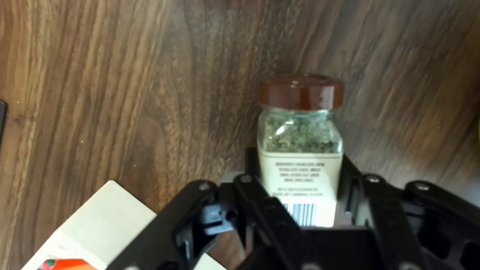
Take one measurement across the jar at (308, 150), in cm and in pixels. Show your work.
Real size ≈ 4.3 cm
Edges: (257, 150), (343, 151)
Size in pixels = sqrt((343 - 257)^2 + (151 - 150)^2) = 86 px
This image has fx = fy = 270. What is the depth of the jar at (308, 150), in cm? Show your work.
Depth = focal length * real size / size in pixels = 270 * 4.3 / 86 = 13.5 cm
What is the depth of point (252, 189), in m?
0.12
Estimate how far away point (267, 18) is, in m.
0.17
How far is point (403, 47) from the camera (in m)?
0.17
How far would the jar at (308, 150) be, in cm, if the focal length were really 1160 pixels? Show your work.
Depth = focal length * real size / size in pixels = 1160 * 4.3 / 86 = 58.0 cm
